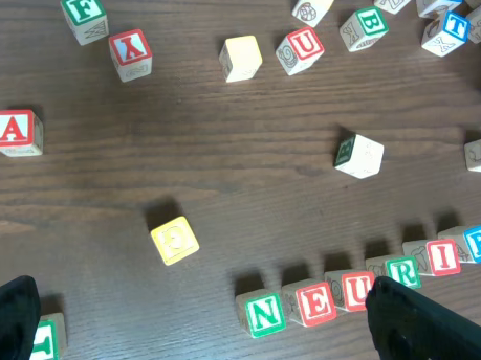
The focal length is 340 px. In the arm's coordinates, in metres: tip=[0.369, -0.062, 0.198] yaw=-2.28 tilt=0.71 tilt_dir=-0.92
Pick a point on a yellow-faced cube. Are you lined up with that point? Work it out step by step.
Yellow-faced cube: at (175, 242)
Going straight down, the gripper lands at: (155, 271)
Gap right in the picture: about 0.012 m
Gap up in the picture: about 0.024 m
Picture right, in the arm's axes = (cos(yaw), sin(yaw)) = (cos(-2.28), sin(-2.28)) = (-0.651, -0.759)
Picture up, in the arm's axes = (-sin(yaw), cos(yaw)) = (0.759, -0.651)
Move = gap right * picture right + gap up * picture up = 0.012 * (-0.651, -0.759) + 0.024 * (0.759, -0.651) = (0.010, -0.025) m
Target = tip + move = (0.369, -0.062) + (0.010, -0.025) = (0.379, -0.087) m
Length of the move = sqrt(0.010^2 + (-0.025)^2) = 0.027 m
Lined up (within 0.02 m)? 0.027 >= 0.02, so no
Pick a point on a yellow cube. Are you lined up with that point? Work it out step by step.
Yellow cube: at (241, 60)
Going straight down, the gripper lands at: (155, 271)
Gap right in the picture: about 0.068 m
Gap up in the picture: about 0.188 m
Picture right, in the arm's axes = (cos(yaw), sin(yaw)) = (cos(-2.28), sin(-2.28)) = (-0.651, -0.759)
Picture up, in the arm's axes = (-sin(yaw), cos(yaw)) = (0.759, -0.651)
Move = gap right * picture right + gap up * picture up = 0.068 * (-0.651, -0.759) + 0.188 * (0.759, -0.651) = (0.098, -0.174) m
Target = tip + move = (0.369, -0.062) + (0.098, -0.174) = (0.467, -0.236) m
Length of the move = sqrt(0.098^2 + (-0.174)^2) = 0.200 m
Lined up (within 0.02 m)? 0.200 >= 0.02, so no
